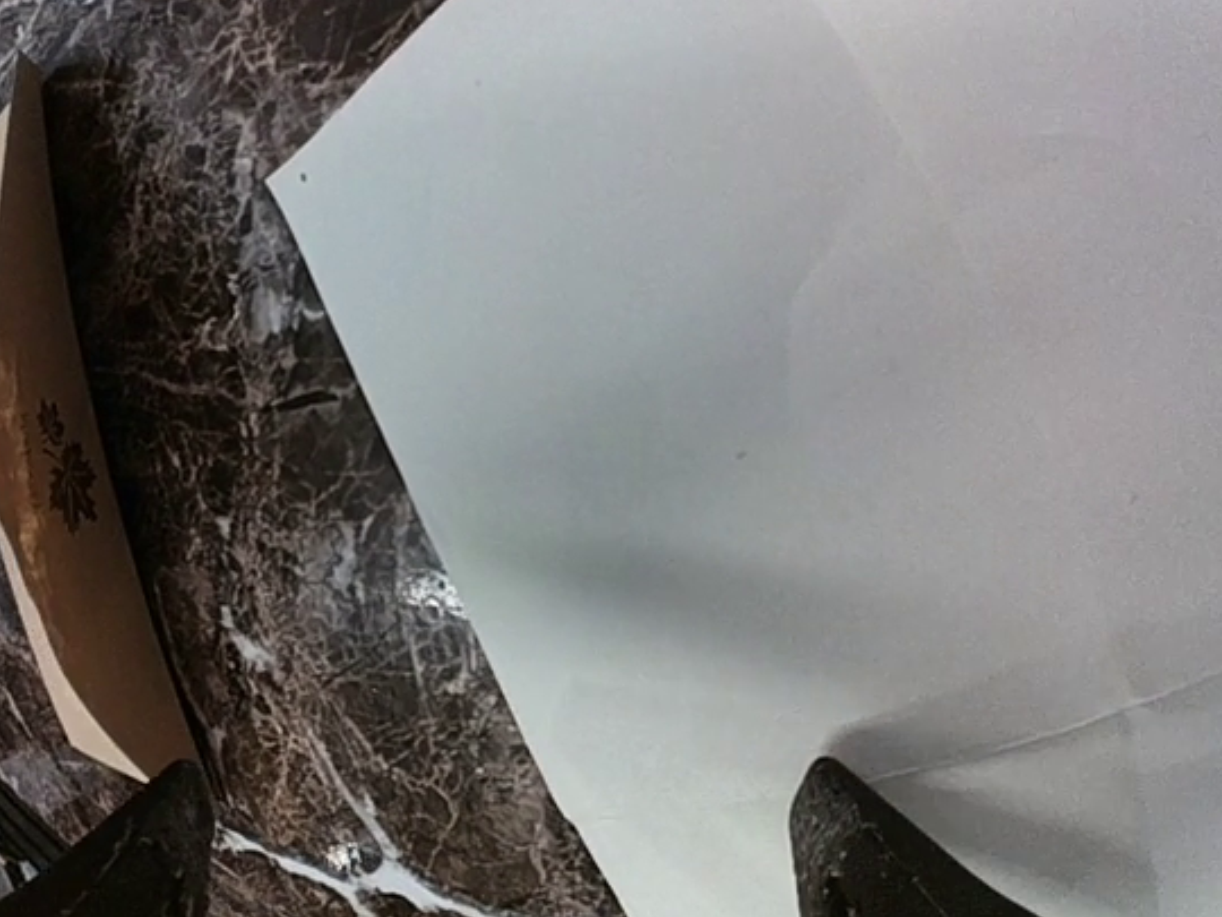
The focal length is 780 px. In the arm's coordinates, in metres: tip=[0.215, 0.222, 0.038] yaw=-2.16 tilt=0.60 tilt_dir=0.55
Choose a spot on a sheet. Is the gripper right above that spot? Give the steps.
Sheet: at (775, 250)
Where the gripper would land: (603, 705)
Gap right in the picture ≈ 0.022 m
Gap up in the picture ≈ 0.071 m
Picture right, in the arm's axes = (cos(yaw), sin(yaw)) = (cos(-2.16), sin(-2.16)) = (-0.556, -0.831)
Picture up, in the arm's axes = (-sin(yaw), cos(yaw)) = (0.831, -0.556)
Move = gap right · picture right + gap up · picture up = 0.022 · (-0.556, -0.831) + 0.071 · (0.831, -0.556) = (0.047, -0.058) m
Target = tip + move = (0.215, 0.222) + (0.047, -0.058) = (0.262, 0.164) m
Distance to move = √(0.047² + (-0.058)²) = 0.075 m
Lined up (within 0.02 m)? 0.075 ≥ 0.02, so no
